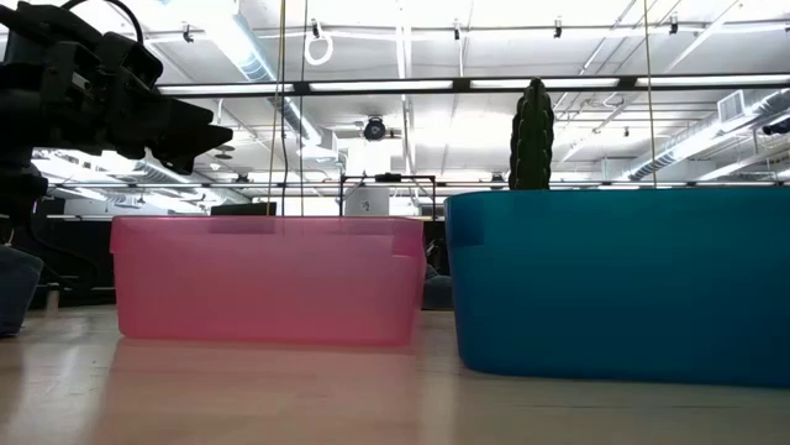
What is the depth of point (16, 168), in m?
0.407
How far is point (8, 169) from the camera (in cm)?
39.9
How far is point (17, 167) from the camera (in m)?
0.408
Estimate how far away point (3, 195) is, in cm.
40.6
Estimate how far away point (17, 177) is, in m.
0.408
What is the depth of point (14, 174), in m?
0.404
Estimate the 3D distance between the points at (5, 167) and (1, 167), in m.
0.004
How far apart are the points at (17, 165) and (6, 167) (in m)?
0.013
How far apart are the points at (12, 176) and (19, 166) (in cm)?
1.3
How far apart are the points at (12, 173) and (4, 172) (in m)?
0.008
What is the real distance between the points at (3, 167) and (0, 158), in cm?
0.9
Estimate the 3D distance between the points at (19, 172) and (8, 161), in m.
0.014
